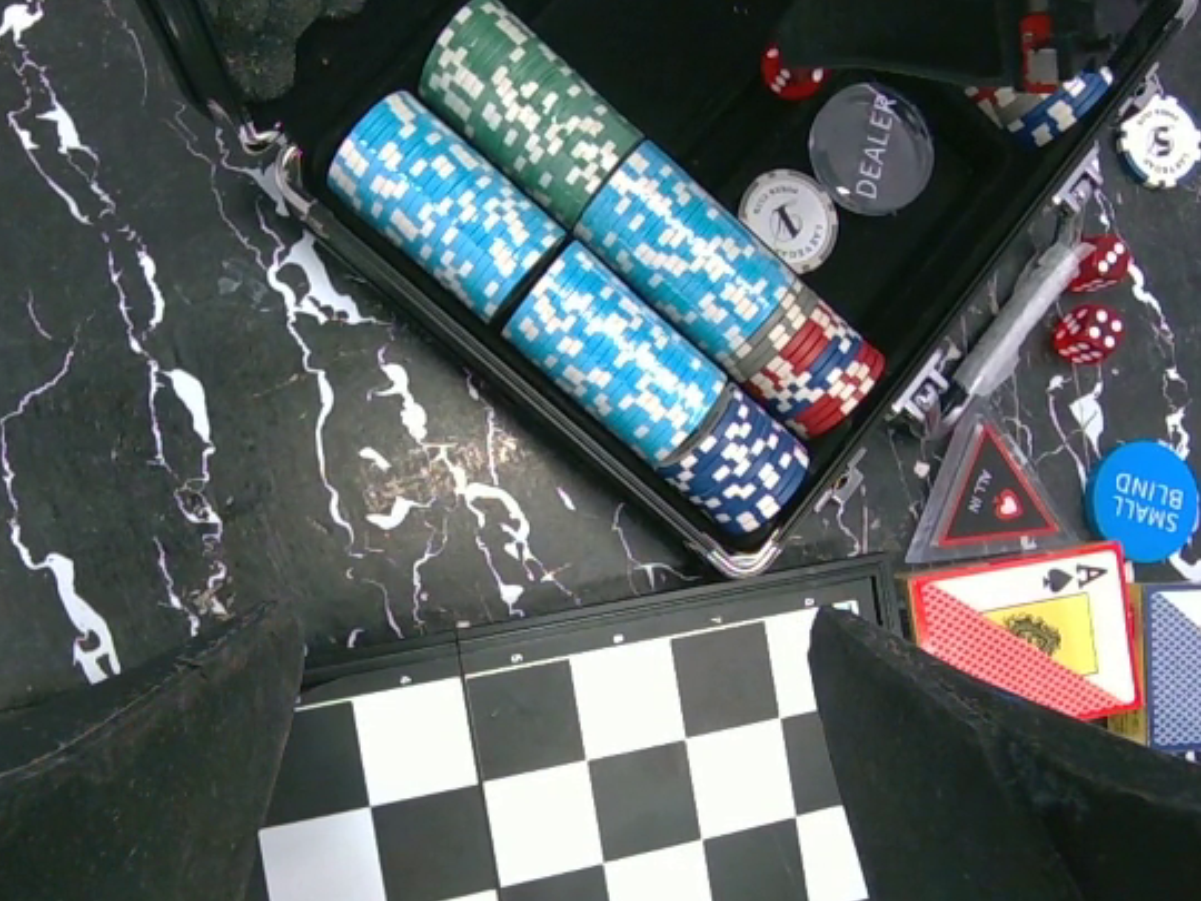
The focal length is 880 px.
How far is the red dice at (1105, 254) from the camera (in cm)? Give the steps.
Actual size ~ 2.2 cm
Opposite edges: (1094, 290), (1112, 235)
Apparent size = sqrt((1112 - 1094)**2 + (290 - 235)**2) = 58 px
Distance = focal length * actual size / apparent size = 880 * 2.2 / 58 = 33.4 cm
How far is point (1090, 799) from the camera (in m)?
0.071
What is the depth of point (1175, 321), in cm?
36.6
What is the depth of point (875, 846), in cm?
11.8
